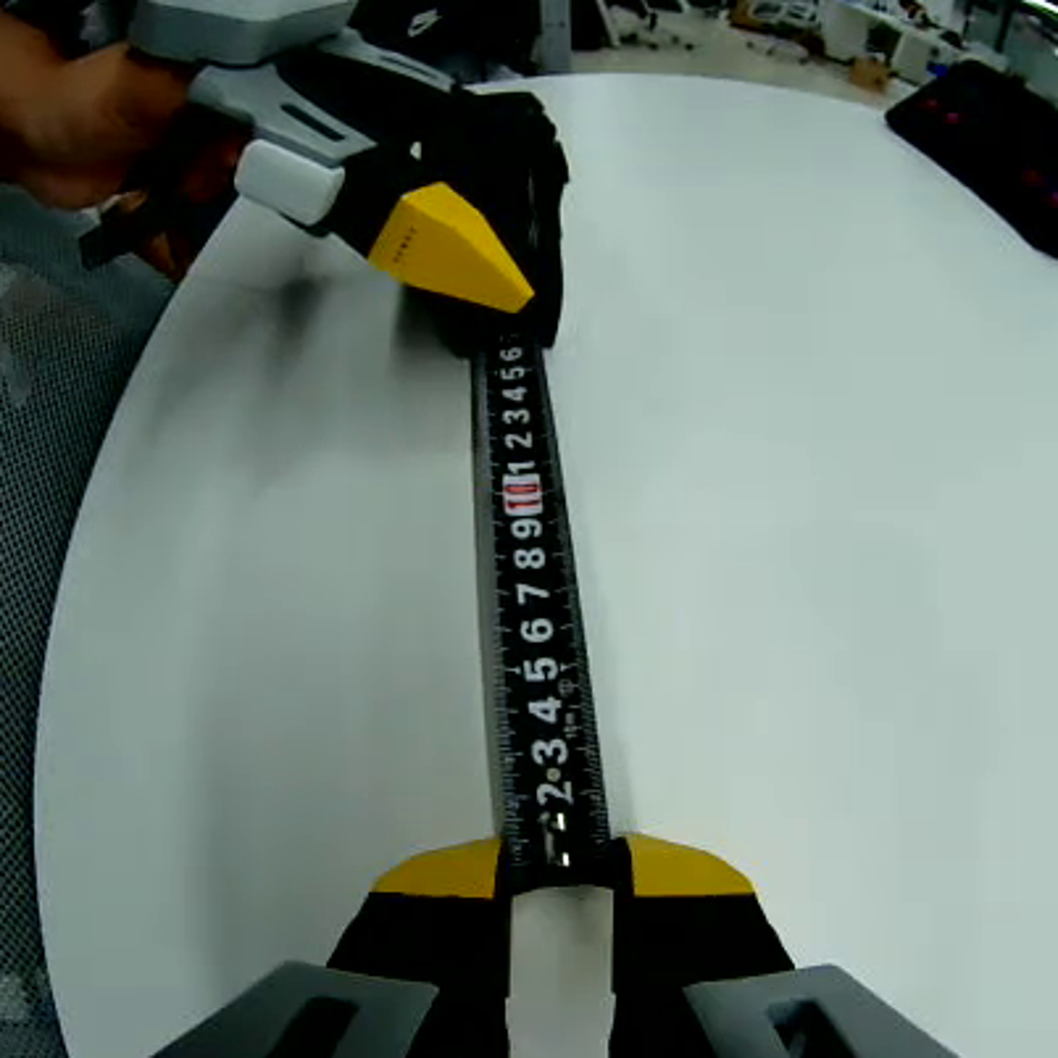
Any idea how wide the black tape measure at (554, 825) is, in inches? approximately 0.9 in
